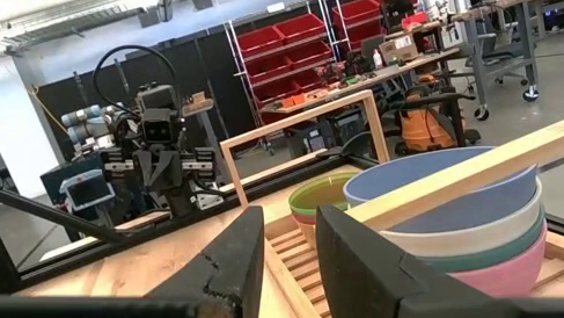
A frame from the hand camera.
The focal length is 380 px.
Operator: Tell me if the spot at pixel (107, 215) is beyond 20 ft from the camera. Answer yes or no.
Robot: no
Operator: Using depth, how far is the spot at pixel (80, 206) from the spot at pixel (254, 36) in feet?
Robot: 9.1
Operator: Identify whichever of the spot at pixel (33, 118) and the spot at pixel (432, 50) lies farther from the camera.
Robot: spot at pixel (33, 118)
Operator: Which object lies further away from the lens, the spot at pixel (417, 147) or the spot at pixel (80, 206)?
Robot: spot at pixel (417, 147)
